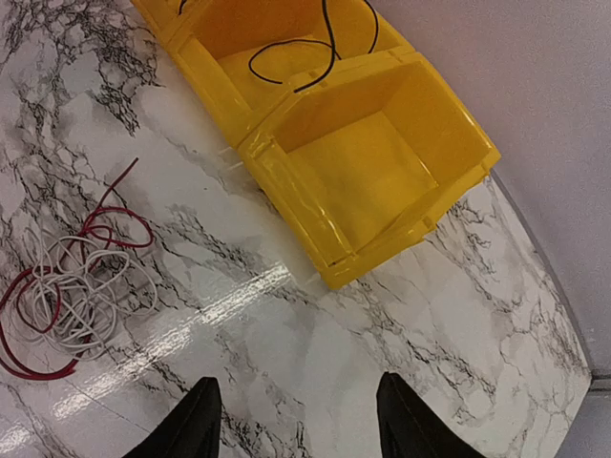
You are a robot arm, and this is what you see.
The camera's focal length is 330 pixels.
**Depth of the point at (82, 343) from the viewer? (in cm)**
18.0 centimeters.

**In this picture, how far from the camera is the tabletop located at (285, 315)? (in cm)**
22.8 centimeters.

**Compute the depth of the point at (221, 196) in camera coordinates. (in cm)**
24.3 centimeters.

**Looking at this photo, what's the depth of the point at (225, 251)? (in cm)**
23.0 centimeters.

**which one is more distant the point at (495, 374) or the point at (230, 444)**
The point at (495, 374).

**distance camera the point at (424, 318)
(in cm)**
25.8 centimeters.

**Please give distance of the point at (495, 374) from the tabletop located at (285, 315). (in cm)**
22.2 centimeters.

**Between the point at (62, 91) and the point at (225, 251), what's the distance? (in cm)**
21.7 centimeters.

